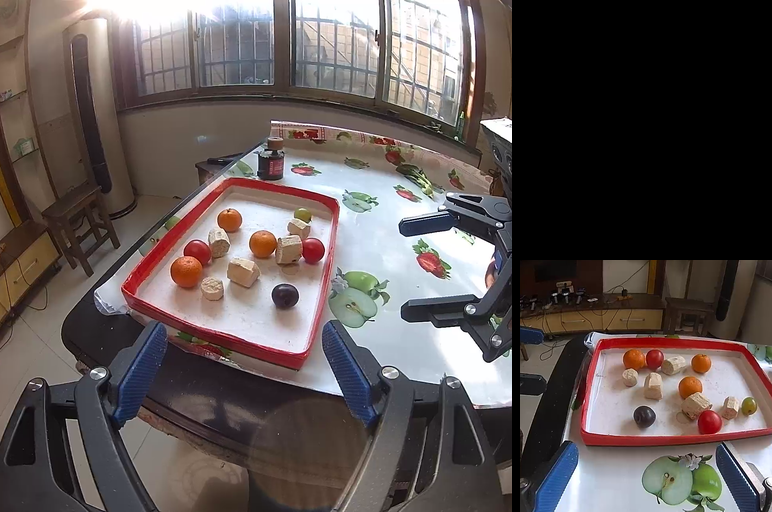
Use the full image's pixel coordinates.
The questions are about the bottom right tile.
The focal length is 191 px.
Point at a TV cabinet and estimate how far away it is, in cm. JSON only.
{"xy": [591, 318], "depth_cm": 168.1}
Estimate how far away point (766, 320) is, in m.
1.571
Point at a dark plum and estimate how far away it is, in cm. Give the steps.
Pixel: (643, 416)
Edges: (635, 422), (653, 410)
Apparent span = sqrt((653 - 635)^2 + (422 - 410)^2) = 22 px
Actual span ≈ 2.6 cm
Distance = focal length * actual span / apparent span = 191 * 2.6 / 22 = 22.6 cm
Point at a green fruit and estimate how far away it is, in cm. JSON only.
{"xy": [748, 406], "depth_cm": 25.7}
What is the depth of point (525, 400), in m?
1.203
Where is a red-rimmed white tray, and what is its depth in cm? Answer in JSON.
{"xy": [681, 439], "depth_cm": 20.9}
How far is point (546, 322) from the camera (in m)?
1.630
